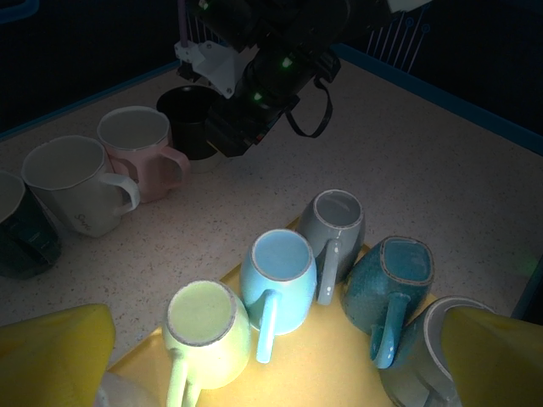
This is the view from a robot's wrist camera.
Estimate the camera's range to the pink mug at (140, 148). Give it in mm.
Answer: 371 mm from the camera.
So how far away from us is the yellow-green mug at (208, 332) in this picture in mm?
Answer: I'd say 256 mm.
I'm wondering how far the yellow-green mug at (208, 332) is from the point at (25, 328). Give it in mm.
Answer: Estimated: 195 mm.
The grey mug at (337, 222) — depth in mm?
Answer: 329 mm, roughly.
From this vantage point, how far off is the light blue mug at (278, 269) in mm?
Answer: Approximately 292 mm.
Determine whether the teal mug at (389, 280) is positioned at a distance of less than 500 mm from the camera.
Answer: Yes.
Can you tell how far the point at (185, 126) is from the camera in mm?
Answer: 421 mm or so.
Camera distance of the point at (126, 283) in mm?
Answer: About 388 mm from the camera.
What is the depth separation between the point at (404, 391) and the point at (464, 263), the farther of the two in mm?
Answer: Approximately 133 mm.
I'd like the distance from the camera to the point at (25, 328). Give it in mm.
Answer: It's 74 mm away.
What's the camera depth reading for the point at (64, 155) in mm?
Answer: I'd say 377 mm.
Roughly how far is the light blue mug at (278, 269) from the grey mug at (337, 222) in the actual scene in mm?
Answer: The distance is about 80 mm.
